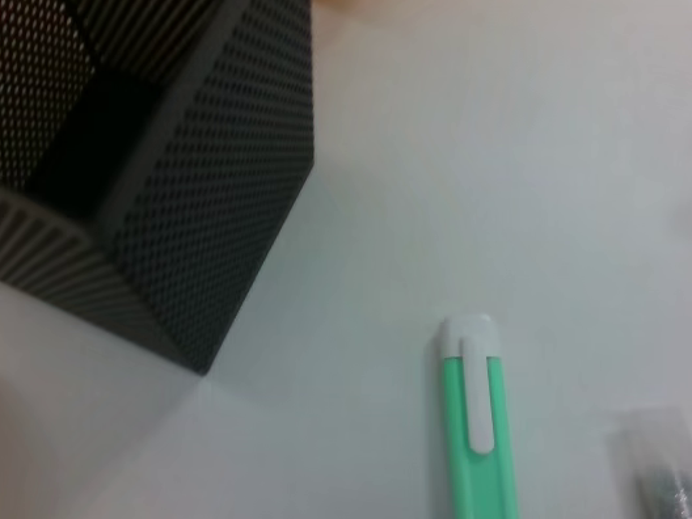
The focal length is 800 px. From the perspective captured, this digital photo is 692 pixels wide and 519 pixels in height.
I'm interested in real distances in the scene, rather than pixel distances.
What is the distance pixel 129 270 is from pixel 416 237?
0.110 metres

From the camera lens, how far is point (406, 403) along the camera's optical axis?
0.209 metres

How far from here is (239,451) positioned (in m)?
0.204

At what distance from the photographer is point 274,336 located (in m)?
0.214

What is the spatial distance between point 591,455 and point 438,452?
39 mm

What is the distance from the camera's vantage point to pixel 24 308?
8.46 inches

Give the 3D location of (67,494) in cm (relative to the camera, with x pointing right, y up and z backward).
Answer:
(-7.1, -6.0, -20.0)

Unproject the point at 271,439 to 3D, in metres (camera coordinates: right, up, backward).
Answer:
(-0.019, -0.047, -0.205)

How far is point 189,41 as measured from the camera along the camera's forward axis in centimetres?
19.9

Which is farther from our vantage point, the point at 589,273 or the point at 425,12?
the point at 425,12

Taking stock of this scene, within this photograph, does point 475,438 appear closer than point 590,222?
Yes

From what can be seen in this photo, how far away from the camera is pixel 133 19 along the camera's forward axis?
0.659ft

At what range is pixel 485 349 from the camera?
21.4cm

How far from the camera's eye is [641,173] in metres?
0.232

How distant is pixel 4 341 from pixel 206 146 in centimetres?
10.7

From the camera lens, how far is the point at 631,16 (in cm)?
24.9

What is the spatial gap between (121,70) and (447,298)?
113 mm

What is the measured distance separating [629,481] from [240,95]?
5.40 inches

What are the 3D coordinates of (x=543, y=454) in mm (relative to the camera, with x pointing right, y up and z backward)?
(50, -50, -206)

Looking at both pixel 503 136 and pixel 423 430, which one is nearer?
pixel 423 430

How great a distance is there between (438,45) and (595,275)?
83 mm
